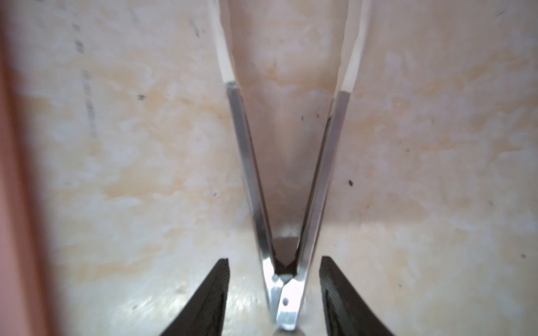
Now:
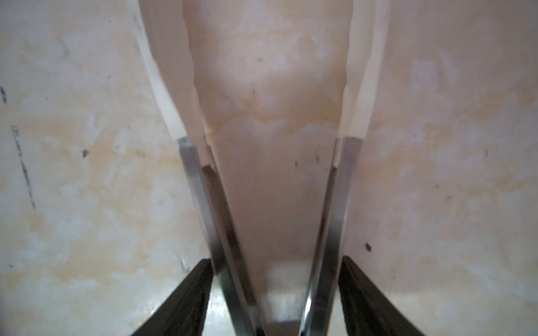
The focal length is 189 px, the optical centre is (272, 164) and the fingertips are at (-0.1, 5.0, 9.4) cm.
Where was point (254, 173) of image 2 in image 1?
[272, 122]
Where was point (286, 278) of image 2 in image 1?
[290, 203]
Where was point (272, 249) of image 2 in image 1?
[281, 180]
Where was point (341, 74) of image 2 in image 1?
[337, 57]
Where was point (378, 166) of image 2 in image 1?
[360, 124]
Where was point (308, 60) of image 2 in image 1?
[315, 45]
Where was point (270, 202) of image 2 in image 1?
[282, 145]
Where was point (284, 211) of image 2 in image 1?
[291, 152]
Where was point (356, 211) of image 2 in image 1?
[343, 156]
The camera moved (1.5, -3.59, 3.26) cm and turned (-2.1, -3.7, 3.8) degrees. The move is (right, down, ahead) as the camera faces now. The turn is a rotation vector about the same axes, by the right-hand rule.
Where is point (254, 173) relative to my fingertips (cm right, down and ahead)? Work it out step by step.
Same point in image 1: (272, 122)
Lens distortion: small, but non-square pixels can throw off triangulation
Estimated depth ≈ 9.6 cm
Right of the camera = (x - centre x) × depth / focal length = (254 - 272) × 9.6 / 189 = -0.9 cm
Down from the camera = (y - centre y) × depth / focal length = (173 - 164) × 9.6 / 189 = 0.5 cm
From the fingertips = (right, down, depth) - fingertips = (-0.9, 0.5, 9.6) - (-0.1, 5.0, 9.4) = (-0.8, -4.5, 0.2) cm
Would closing now pinch that exact spot? no
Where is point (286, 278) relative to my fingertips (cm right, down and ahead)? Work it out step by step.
Same point in image 1: (290, 203)
Lens distortion: small
Without the rotation = (290, 203) rotated by (2.1, 3.7, -3.8) degrees = (305, 194)
Shift in y = 194 - 278 = -84 px
Pixels from centre = 194 - 164 = 30 px
Depth = (focal length × move down - pixels from centre × move ahead) / shift = (189 × (-3.59) - 30 × 3.26) / (-84) = (-678.51 - 97.8) / (-84) = -776.31 / (-84) = 9.2 cm
Right of the camera ≈ 0.7 cm
Down from the camera ≈ 5.2 cm
From the fingertips = (right, down, depth) - fingertips = (0.7, 5.2, 9.2) - (-0.1, 5.0, 9.4) = (0.8, 0.2, -0.2) cm
Would closing now pinch that exact spot? yes
